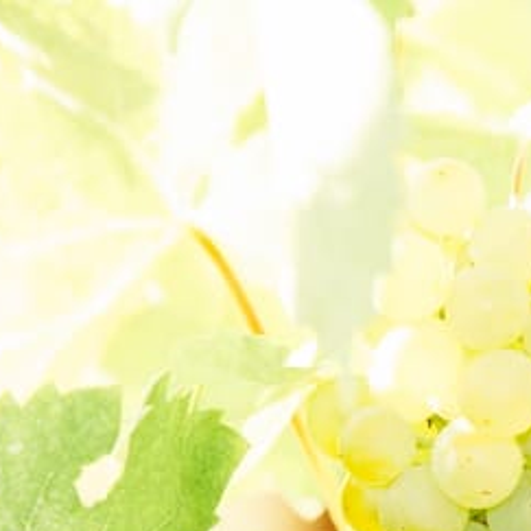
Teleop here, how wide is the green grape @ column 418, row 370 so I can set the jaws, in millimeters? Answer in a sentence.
I'd put it at 15 millimeters.
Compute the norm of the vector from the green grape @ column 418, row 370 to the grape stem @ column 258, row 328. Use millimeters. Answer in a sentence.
That's roughly 61 millimeters.
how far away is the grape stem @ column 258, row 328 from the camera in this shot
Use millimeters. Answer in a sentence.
It's about 500 millimeters away.
